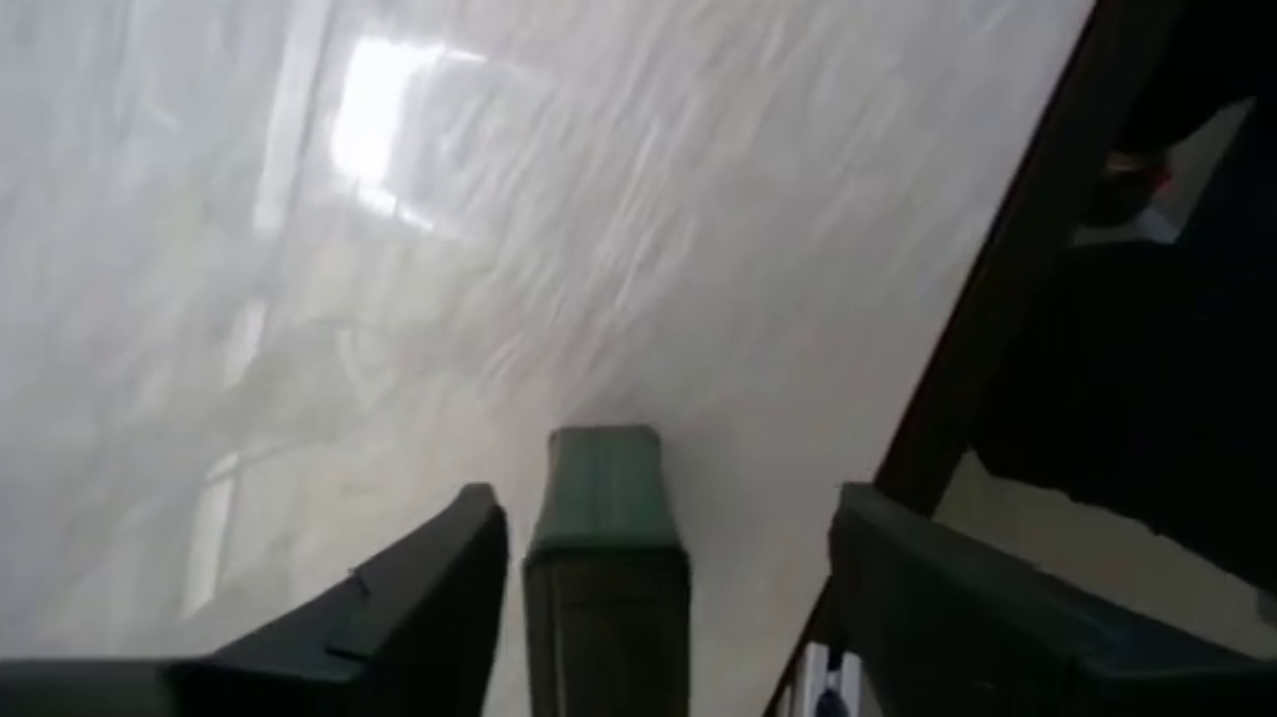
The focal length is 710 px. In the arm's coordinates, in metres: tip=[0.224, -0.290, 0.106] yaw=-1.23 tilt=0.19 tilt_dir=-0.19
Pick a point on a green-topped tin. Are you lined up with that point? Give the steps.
Green-topped tin: at (606, 578)
Where the gripper would land: (595, 382)
Gap right in the picture ≈ -0.007 m
Gap up in the picture ≈ -0.020 m
Picture right, in the arm's axes = (cos(yaw), sin(yaw)) = (cos(-1.23), sin(-1.23)) = (0.334, -0.942)
Picture up, in the arm's axes = (-sin(yaw), cos(yaw)) = (0.942, 0.334)
Move = gap right * picture right + gap up * picture up = -0.007 * (0.334, -0.942) + (-0.020) * (0.942, 0.334) = (-0.021, 0.000) m
Goal = tip + move = (0.224, -0.290) + (-0.021, 0.000) = (0.203, -0.290) m
Length of the move = sqrt((-0.021)^2 + 0.000^2) = 0.021 m
Lined up (within 0.02 m)? 0.021 >= 0.02, so no
